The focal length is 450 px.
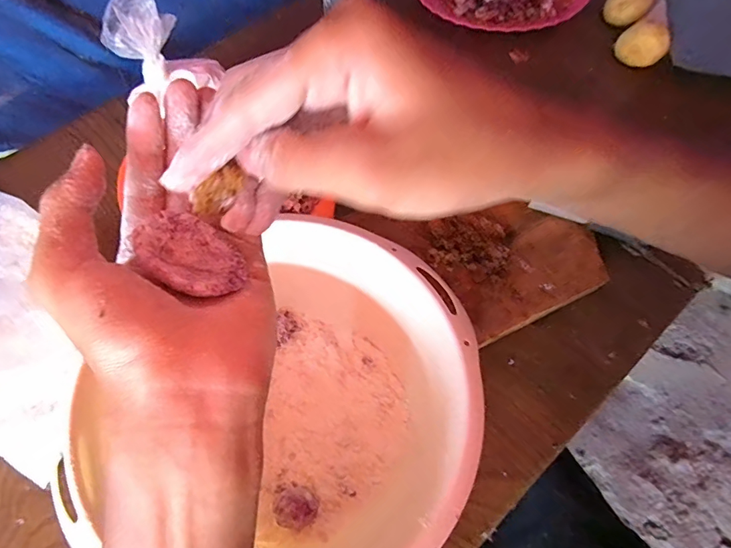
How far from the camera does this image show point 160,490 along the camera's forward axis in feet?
0.46

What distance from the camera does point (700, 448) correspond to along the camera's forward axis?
110.0 centimetres

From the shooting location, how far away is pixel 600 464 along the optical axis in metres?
1.06

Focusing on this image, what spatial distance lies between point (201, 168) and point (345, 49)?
0.07 m

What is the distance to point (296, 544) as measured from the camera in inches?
11.51

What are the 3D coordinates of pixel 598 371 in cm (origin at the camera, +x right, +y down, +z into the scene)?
(18.4, 7.9, 38.3)

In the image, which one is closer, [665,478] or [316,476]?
[316,476]

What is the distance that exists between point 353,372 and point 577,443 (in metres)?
0.91

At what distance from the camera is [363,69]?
145 mm

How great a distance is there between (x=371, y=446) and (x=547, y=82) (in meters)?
0.49

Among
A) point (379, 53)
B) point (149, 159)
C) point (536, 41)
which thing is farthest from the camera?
point (536, 41)

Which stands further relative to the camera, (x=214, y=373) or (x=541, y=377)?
(x=541, y=377)

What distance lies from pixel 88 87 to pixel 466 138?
26.82 inches

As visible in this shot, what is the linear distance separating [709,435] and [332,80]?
1321mm

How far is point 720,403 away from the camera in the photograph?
3.790ft

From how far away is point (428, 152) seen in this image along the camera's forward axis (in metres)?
0.15

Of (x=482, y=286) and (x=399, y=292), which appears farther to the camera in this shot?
(x=482, y=286)

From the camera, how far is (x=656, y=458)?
1.08m

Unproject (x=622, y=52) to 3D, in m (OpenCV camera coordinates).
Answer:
(0.290, -0.254, 0.557)

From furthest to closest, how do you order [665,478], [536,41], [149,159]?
[665,478] → [536,41] → [149,159]

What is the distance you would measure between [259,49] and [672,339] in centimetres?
119.3

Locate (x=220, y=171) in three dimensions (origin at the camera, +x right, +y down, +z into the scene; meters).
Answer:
(-0.057, -0.040, 0.169)

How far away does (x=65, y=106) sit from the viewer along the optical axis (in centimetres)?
60.4
